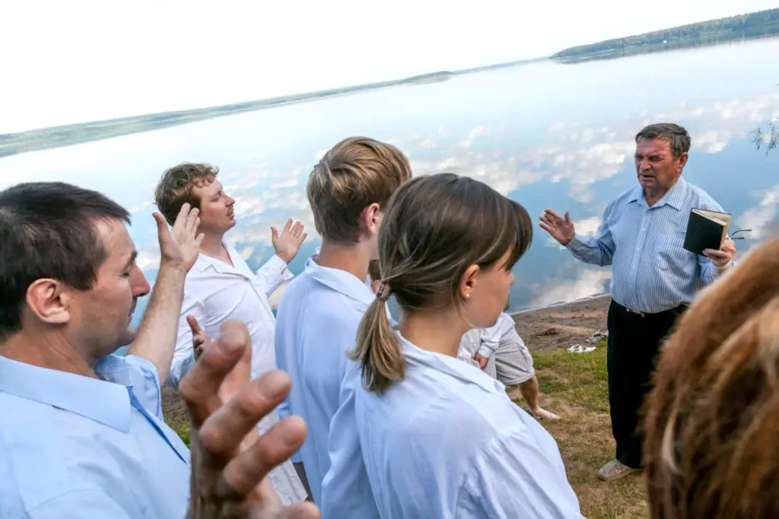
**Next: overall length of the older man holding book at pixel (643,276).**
5.1 feet

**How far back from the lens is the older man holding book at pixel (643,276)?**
8.8 feet

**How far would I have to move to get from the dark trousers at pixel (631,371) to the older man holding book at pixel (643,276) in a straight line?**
1.5 feet

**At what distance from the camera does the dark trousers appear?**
9.3 feet

